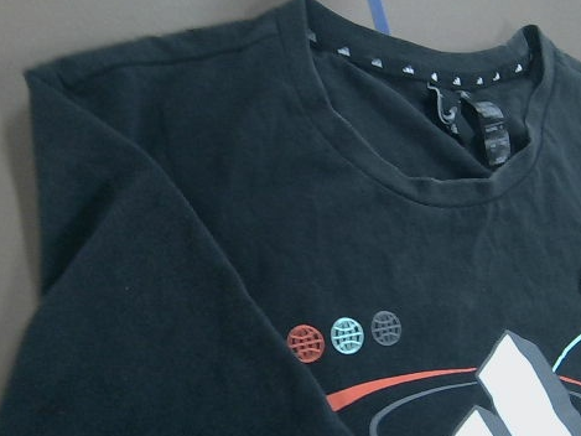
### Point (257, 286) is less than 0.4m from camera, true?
Yes

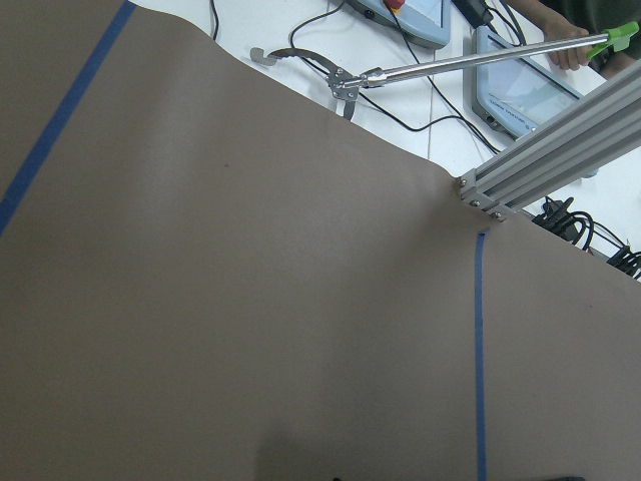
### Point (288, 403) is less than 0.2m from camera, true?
No

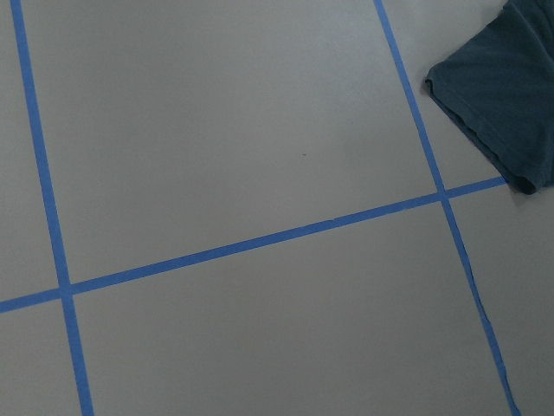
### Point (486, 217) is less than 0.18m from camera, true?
No

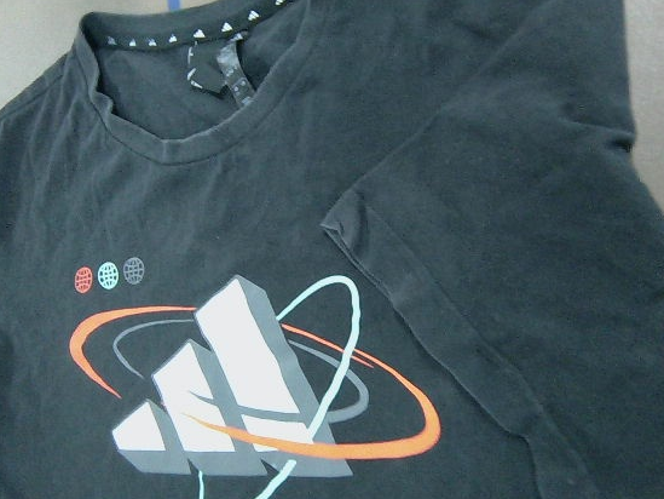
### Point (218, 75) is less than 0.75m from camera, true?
Yes

